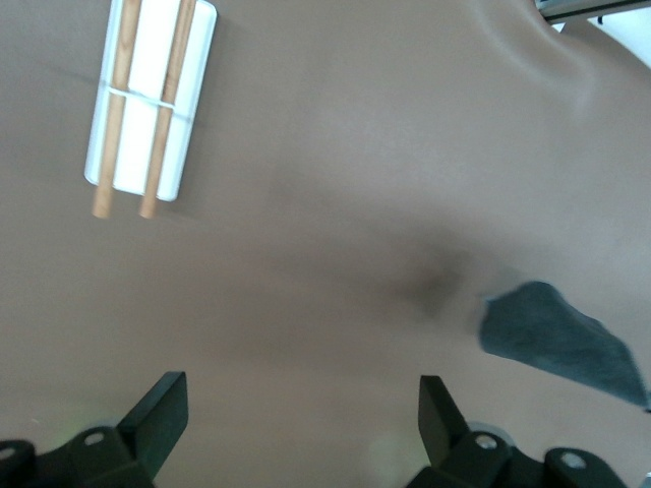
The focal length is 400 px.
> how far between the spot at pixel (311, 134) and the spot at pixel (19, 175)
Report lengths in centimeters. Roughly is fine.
36 centimeters
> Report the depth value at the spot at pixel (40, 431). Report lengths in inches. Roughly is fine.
23 inches
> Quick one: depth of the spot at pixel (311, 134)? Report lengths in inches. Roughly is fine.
22 inches
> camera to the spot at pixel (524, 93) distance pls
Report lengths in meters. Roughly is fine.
0.63 meters
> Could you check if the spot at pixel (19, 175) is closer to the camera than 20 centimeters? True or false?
false
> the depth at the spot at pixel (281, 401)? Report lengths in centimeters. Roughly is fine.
69 centimeters
